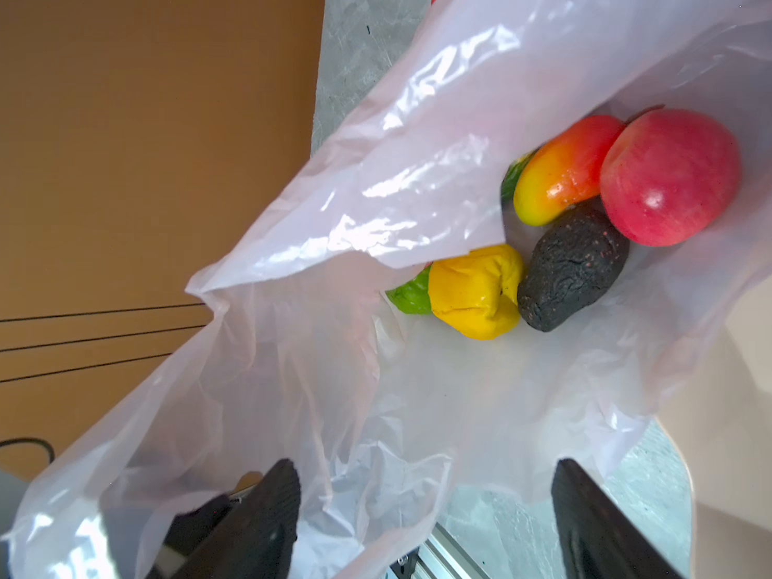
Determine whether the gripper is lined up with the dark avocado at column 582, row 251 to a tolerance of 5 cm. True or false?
false

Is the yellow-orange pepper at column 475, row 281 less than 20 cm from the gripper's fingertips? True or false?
true

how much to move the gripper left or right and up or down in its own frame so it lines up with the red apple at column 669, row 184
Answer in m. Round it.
Move the gripper 0.11 m right and 0.05 m up.

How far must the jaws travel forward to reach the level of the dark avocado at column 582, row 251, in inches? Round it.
Estimated 5 in.

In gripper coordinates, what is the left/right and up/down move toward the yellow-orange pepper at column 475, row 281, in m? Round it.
Shift 0.03 m right and 0.03 m down.

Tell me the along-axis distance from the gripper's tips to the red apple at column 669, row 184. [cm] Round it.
10 cm more.

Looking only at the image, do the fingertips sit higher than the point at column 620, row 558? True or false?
True.

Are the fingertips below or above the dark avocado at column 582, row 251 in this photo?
In the photo, the fingertips are below the dark avocado at column 582, row 251.

